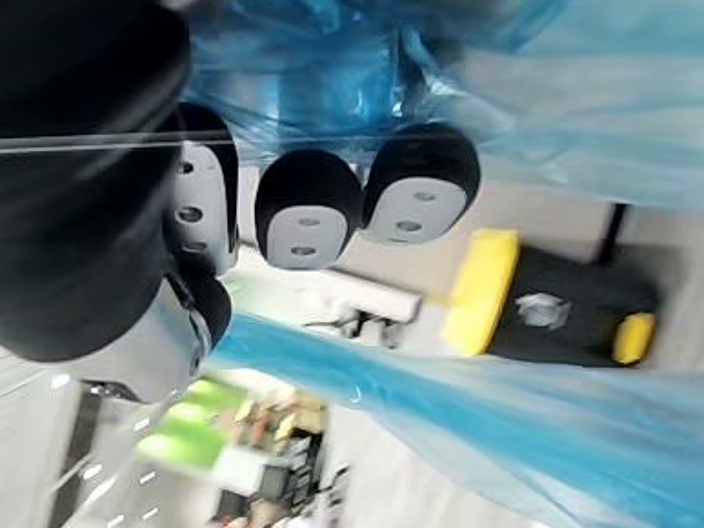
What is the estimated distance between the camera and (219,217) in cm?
10.3

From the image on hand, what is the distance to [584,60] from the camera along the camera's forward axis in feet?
0.376

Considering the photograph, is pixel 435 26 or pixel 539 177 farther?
pixel 539 177

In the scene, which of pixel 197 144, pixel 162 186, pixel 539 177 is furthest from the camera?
pixel 539 177

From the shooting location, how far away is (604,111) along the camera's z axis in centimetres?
12.6

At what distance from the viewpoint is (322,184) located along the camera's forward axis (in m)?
0.112

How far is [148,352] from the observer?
0.094 metres

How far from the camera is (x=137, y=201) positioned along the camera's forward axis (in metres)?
0.061

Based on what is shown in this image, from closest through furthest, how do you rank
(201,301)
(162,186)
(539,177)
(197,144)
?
(162,186), (197,144), (201,301), (539,177)

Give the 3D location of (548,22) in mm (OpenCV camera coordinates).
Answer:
(33, -41, 98)

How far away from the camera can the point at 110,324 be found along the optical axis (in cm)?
7.9

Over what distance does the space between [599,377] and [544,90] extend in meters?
0.056

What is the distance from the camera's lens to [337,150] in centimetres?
11.1

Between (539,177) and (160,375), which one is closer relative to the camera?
(160,375)

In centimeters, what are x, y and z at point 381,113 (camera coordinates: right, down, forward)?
(0.5, -2.9, 10.7)

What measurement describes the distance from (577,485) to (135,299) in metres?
0.080

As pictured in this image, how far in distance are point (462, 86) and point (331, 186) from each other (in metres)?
0.031

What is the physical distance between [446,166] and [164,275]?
62 mm

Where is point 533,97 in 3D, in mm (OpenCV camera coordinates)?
(36, -33, 115)

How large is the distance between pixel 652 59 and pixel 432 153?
51mm

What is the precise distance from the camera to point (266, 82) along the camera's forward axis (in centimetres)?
9.5

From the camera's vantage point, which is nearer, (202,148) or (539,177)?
(202,148)

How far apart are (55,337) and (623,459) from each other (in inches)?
3.67
